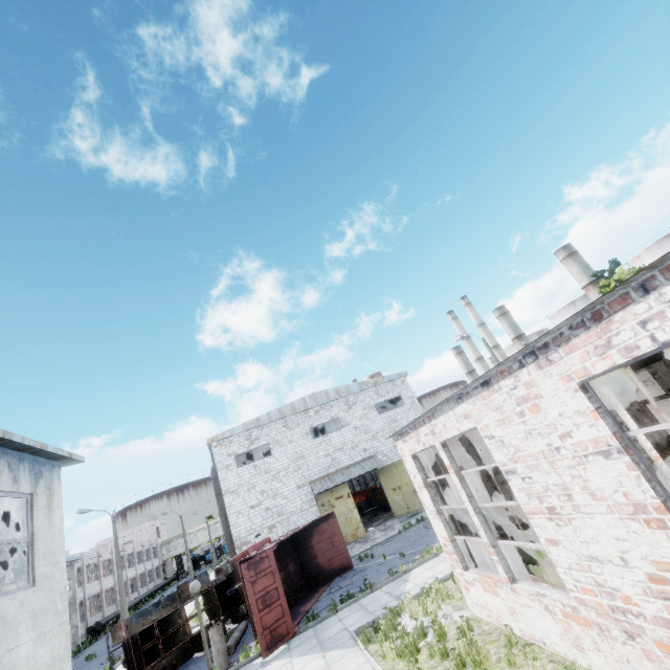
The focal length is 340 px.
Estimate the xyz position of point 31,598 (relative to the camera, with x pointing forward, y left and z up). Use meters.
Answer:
(7.53, 6.81, -5.92)

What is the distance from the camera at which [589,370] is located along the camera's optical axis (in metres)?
4.46

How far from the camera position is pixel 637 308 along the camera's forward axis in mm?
3793

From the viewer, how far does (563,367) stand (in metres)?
4.80

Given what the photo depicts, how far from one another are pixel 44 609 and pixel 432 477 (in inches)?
393

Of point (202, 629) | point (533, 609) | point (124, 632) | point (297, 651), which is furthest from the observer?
point (124, 632)

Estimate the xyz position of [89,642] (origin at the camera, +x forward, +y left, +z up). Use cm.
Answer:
(3334, 2443, -3058)

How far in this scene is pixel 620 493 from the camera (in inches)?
178

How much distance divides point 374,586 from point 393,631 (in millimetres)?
5517

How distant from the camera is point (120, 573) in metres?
25.2

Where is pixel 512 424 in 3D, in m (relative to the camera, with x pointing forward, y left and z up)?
(5.99, -3.17, -1.60)

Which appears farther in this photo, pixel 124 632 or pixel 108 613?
pixel 108 613

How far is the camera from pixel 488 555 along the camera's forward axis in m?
9.61

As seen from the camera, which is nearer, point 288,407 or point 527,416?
point 527,416

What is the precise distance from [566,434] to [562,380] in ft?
2.87

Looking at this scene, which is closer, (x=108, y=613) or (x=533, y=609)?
(x=533, y=609)

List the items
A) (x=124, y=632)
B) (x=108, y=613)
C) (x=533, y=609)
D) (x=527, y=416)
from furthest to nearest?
(x=108, y=613), (x=124, y=632), (x=533, y=609), (x=527, y=416)

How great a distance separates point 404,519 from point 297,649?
658 inches

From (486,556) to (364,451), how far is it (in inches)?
778

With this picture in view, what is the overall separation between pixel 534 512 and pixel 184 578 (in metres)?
82.7

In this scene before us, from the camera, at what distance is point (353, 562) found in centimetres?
2038

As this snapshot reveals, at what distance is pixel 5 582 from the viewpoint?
8.54 meters

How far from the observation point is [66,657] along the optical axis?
809 cm
